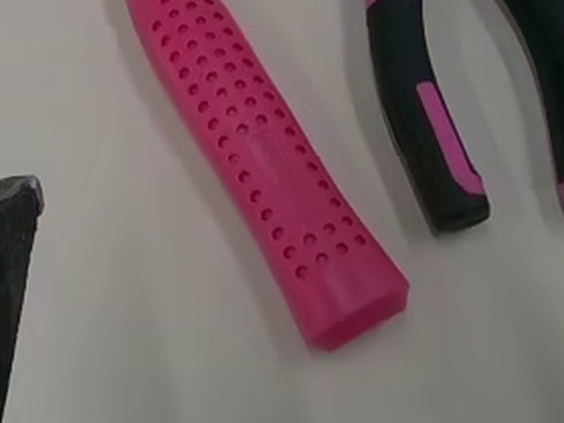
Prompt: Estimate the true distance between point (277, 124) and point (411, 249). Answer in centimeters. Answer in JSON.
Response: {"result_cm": 4.0}

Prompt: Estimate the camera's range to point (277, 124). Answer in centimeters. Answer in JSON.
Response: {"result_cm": 16.9}

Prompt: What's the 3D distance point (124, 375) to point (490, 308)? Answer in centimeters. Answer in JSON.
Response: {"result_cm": 7.7}

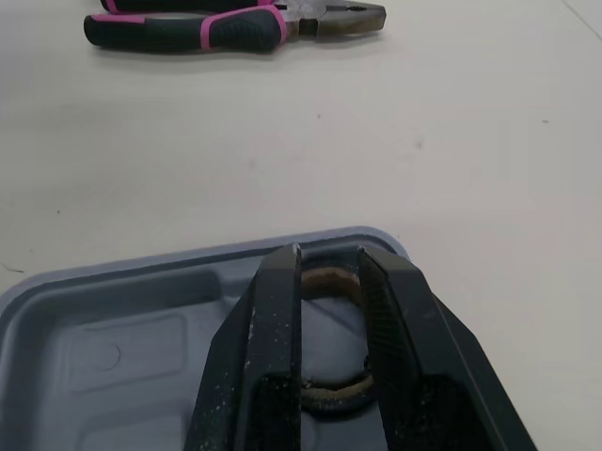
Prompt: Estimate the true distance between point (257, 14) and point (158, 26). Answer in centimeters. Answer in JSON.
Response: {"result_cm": 4.9}

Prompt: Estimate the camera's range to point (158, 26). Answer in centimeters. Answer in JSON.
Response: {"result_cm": 17.8}

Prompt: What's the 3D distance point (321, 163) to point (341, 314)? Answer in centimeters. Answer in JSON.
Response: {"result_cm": 7.0}

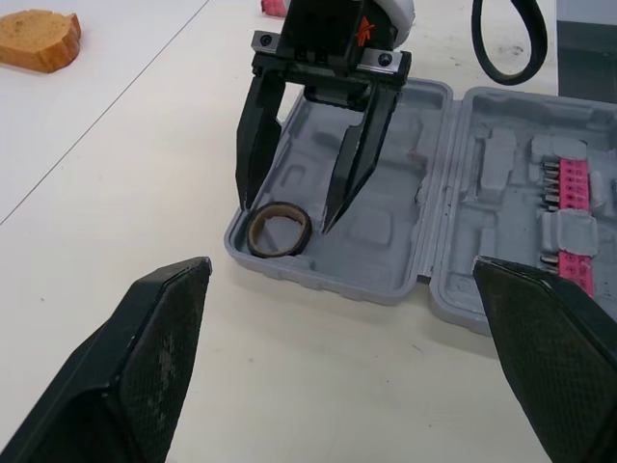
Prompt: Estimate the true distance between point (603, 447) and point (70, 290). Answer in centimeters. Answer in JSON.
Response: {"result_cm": 27.2}

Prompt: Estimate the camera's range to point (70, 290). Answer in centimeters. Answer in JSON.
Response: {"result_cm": 24.3}

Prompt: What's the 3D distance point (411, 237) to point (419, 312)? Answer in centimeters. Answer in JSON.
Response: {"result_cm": 4.6}

